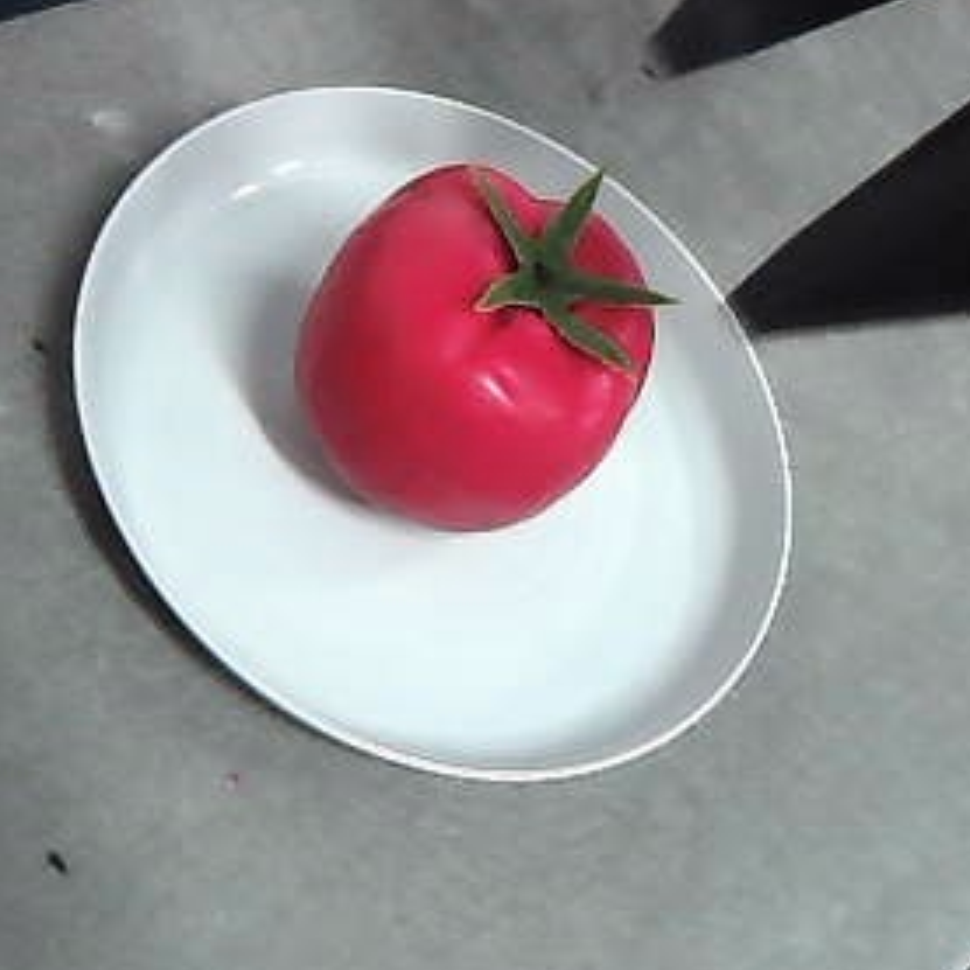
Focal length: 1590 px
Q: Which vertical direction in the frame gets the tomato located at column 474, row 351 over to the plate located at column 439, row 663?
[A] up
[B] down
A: [B] down
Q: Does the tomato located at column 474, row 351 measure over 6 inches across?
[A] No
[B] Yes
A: [A] No
